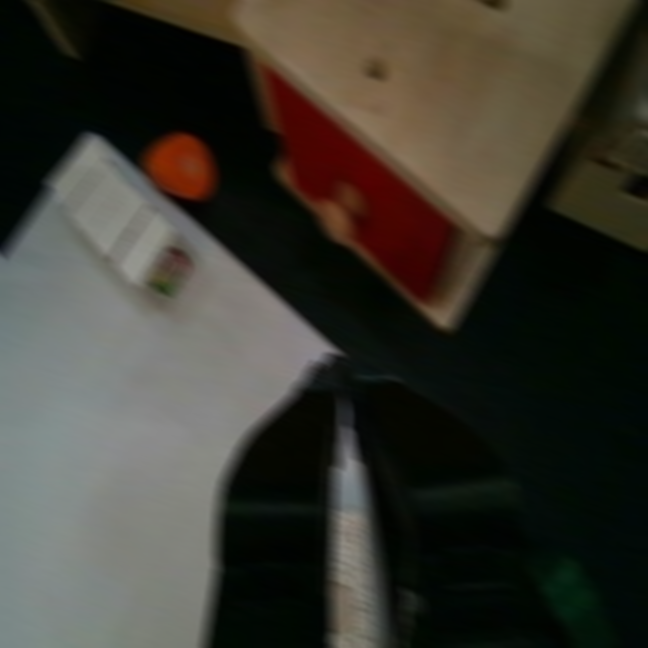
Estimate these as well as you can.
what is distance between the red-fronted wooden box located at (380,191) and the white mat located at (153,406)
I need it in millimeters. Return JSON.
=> {"value_mm": 187}
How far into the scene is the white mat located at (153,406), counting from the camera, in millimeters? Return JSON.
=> {"value_mm": 272}
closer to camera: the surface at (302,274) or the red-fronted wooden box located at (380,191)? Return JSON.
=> {"value": "red-fronted wooden box located at (380,191)"}
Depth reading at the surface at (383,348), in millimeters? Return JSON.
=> {"value_mm": 262}
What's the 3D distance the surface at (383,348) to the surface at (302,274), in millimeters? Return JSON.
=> {"value_mm": 69}
